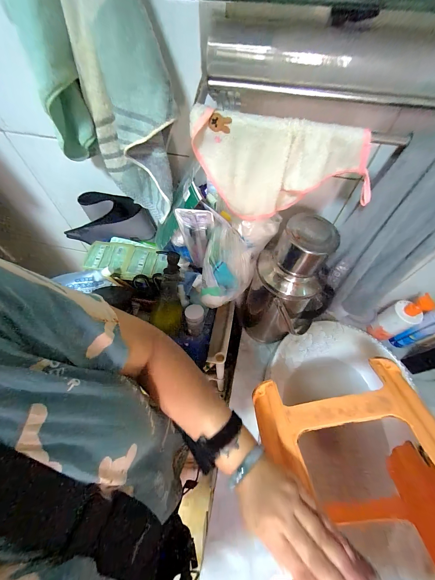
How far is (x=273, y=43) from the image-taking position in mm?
275

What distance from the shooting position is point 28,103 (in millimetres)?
442

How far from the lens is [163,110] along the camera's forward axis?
319 millimetres

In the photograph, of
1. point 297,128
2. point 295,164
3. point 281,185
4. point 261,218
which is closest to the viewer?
point 297,128

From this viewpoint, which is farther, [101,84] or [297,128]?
[101,84]

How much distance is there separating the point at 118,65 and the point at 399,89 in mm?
367

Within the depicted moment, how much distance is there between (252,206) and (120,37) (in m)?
0.273

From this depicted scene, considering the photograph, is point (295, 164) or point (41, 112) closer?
point (295, 164)

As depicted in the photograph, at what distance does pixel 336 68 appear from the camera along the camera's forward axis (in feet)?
0.914

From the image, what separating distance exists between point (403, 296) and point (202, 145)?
71.7 centimetres

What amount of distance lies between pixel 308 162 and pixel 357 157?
6.0 centimetres

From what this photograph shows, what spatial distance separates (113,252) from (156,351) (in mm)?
376

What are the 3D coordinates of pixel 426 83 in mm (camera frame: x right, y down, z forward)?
(256, -254, 276)

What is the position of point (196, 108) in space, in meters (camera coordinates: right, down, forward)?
(-0.027, -0.235, 0.292)

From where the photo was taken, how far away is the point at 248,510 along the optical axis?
27.2 cm

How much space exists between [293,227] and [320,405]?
1.031ft

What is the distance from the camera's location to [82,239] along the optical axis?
0.661 m

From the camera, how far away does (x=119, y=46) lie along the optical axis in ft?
0.949

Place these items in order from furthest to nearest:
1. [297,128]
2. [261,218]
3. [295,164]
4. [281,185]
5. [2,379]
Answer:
1. [261,218]
2. [281,185]
3. [295,164]
4. [297,128]
5. [2,379]

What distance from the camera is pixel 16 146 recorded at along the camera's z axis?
0.532 metres

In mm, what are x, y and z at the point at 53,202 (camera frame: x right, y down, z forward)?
(-475, -254, 651)

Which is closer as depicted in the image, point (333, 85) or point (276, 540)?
point (276, 540)

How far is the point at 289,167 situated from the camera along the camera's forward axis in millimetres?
322
